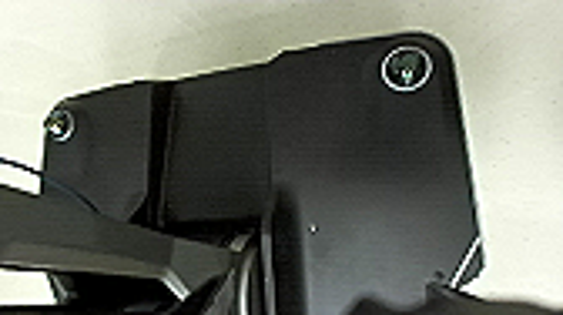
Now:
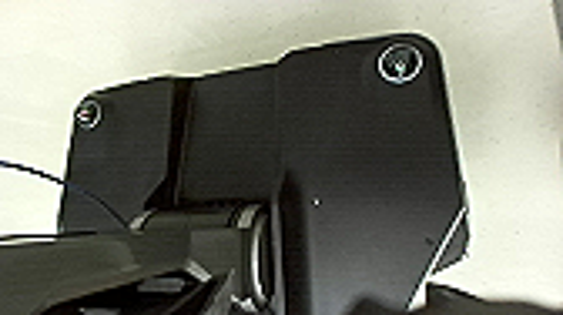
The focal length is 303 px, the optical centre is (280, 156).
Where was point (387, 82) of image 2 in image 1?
[391, 89]
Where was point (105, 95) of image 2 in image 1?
[77, 102]
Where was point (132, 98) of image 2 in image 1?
[107, 106]
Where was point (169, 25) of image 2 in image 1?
[150, 14]
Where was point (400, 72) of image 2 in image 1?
[407, 79]
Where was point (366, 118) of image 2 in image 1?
[369, 133]
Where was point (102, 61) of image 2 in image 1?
[79, 56]
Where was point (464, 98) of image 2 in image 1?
[472, 94]
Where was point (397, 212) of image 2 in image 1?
[403, 240]
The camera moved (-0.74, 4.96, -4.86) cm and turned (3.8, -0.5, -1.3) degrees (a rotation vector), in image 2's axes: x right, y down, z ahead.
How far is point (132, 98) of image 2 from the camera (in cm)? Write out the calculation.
Match in image 1: (107, 106)
Lens distortion: small
With the camera's turn undone = (107, 106) rotated by (-3.8, 0.5, 1.3) degrees = (113, 123)
Disparity in y = 123 - 98 = 25 px
Pixels from centre = 123 - 156 = -33 px
Depth = (focal length * move down - pixels from centre * move ahead) / disparity = (303 * 4.96 - (-33) * (-4.86)) / 25 = (1502.88 - 160.38) / 25 = 1342.5 / 25 = 53.7 cm
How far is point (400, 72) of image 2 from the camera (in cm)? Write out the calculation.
Match in image 1: (407, 79)
Lens distortion: small
With the camera's turn undone = (407, 79) rotated by (-3.8, 0.5, 1.3) degrees = (410, 103)
Disparity in y = 103 - 72 = 31 px
Pixels from centre = 103 - 156 = -53 px
Depth = (focal length * move down - pixels from centre * move ahead) / disparity = (303 * 4.96 - (-53) * (-4.86)) / 31 = (1502.88 - 257.58) / 31 = 1245.3 / 31 = 40.2 cm
